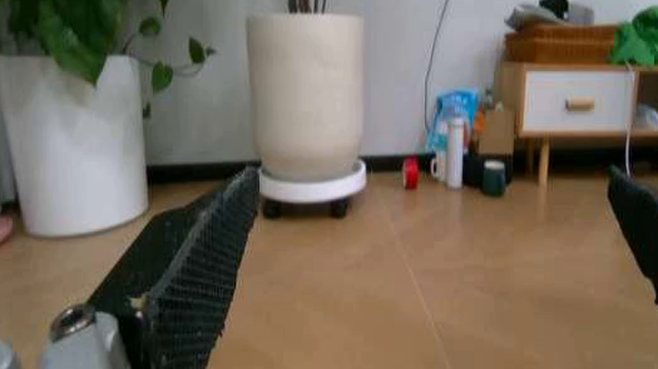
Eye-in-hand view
Determine the physical width of the white pot at (306, 58). (in meters) Leave out the unit.
0.36
Please report the distance between the lens and the white pot at (306, 58). (in meters) Leave out the unit.
1.24
